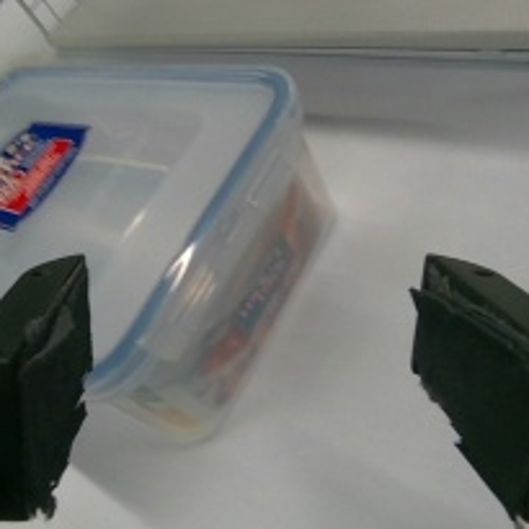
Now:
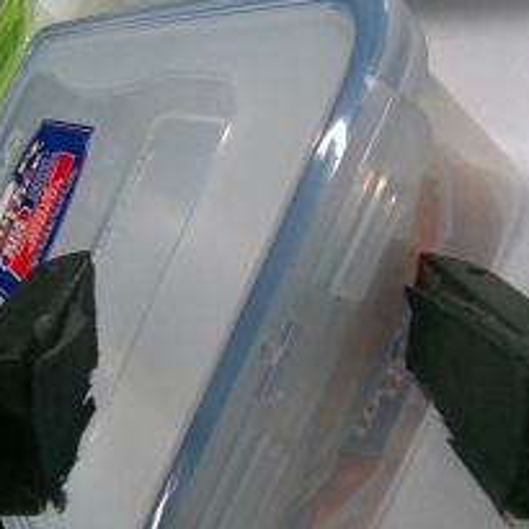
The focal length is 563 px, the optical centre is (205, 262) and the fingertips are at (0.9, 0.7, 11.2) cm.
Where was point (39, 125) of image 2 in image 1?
[30, 124]
